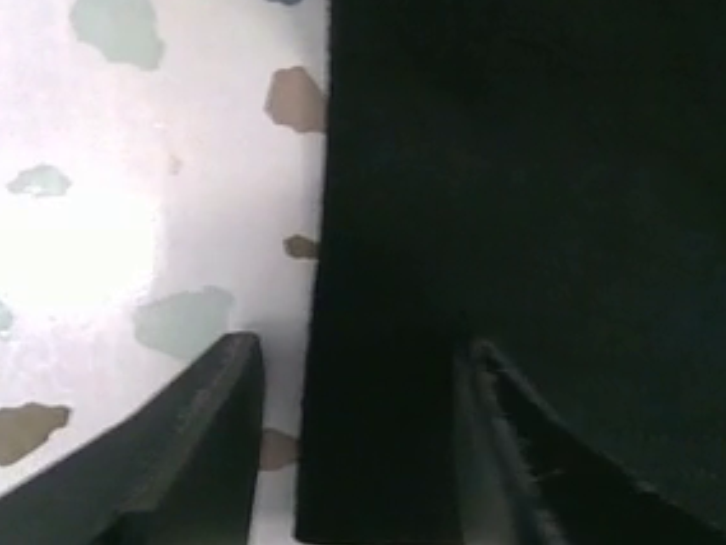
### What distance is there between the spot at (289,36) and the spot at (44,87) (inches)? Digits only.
1.4

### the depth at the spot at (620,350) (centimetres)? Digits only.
15.5

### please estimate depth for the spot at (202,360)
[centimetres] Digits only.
13.6

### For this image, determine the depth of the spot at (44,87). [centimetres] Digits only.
14.0

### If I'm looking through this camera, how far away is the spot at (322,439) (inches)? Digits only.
6.2

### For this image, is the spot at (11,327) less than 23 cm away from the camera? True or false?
True.

